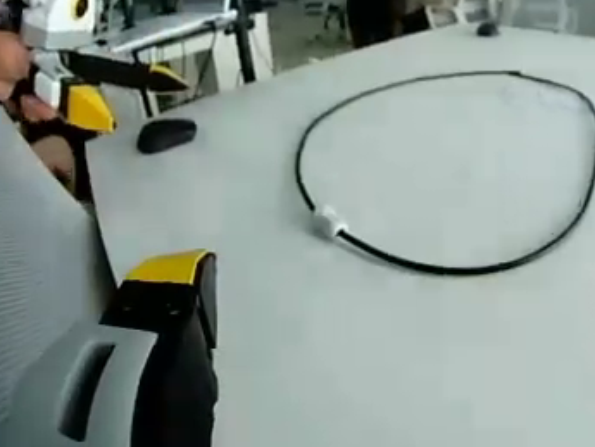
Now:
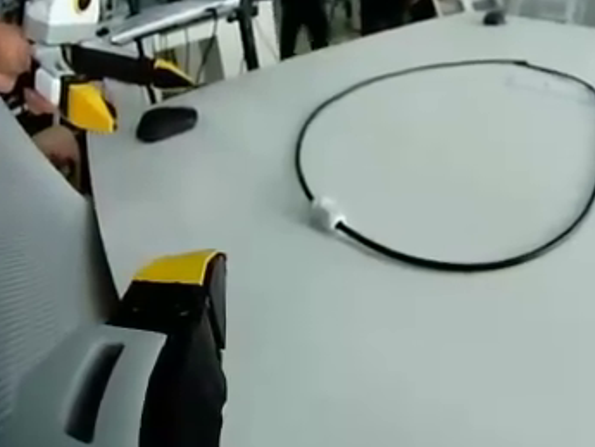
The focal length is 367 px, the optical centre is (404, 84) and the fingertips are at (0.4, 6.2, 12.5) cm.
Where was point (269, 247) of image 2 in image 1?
[270, 253]
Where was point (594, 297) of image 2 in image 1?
[594, 300]
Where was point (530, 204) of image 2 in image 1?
[524, 209]
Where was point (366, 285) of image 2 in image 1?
[365, 290]
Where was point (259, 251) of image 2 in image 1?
[260, 257]
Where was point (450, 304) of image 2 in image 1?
[447, 307]
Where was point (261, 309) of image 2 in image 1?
[265, 313]
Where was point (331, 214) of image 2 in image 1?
[333, 223]
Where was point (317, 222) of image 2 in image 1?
[318, 231]
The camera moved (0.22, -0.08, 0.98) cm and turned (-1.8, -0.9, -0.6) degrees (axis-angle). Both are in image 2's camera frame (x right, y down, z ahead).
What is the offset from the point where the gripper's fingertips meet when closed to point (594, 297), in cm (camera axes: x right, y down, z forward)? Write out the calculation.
Same point in image 1: (594, 300)
Lens distortion: too large to triangulate
Depth by eye ≈ 19.1 cm
Right of the camera ≈ 12.7 cm
Down from the camera ≈ 14.3 cm
Offset = (right, down, depth) − fingertips = (12.7, 14.3, 19.1) − (0.4, 6.2, 12.5) = (12.3, 8.1, 6.6) cm
Between the fingers? no
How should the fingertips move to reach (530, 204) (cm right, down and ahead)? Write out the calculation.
Same point in image 1: (524, 209)
Lens distortion: too large to triangulate
Depth by eye ≈ 29.6 cm
Right of the camera ≈ 11.0 cm
Down from the camera ≈ 10.5 cm
Offset = (right, down, depth) − fingertips = (11.0, 10.5, 29.6) − (0.4, 6.2, 12.5) = (10.6, 4.3, 17.1) cm
Between the fingers? no
